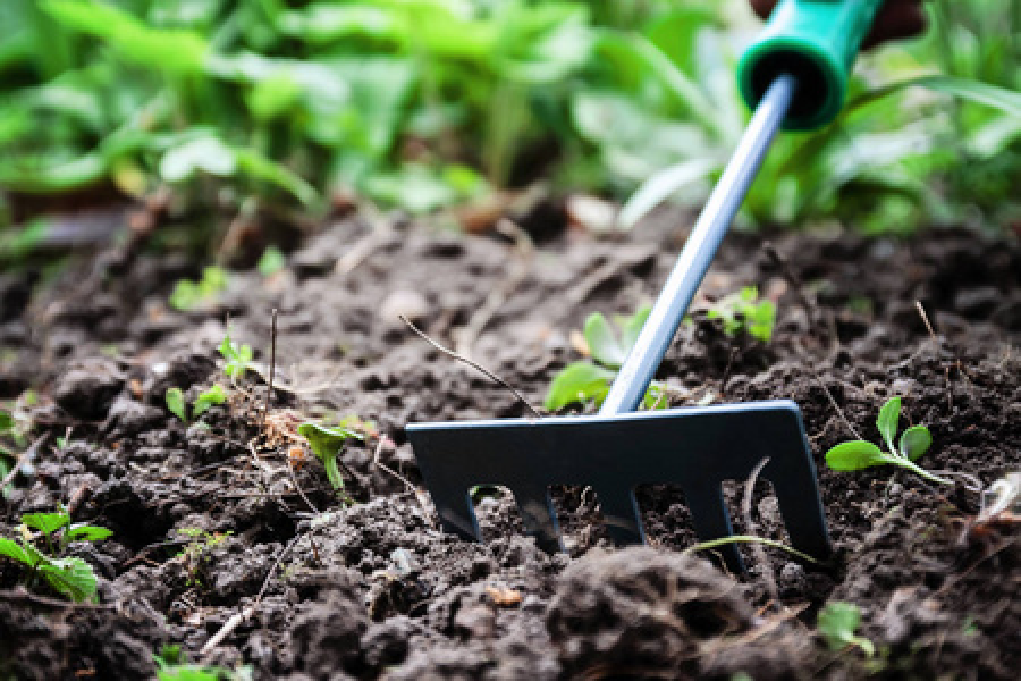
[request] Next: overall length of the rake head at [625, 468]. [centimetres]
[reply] 8.5 centimetres
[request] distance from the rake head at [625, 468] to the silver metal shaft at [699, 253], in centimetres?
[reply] 7.4 centimetres
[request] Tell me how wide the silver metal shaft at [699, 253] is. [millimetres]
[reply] 7 millimetres
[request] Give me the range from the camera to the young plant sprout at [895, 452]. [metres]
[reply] 0.319 metres
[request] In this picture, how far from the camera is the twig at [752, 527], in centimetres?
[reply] 31.5 centimetres
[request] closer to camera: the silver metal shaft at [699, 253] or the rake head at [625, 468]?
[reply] The rake head
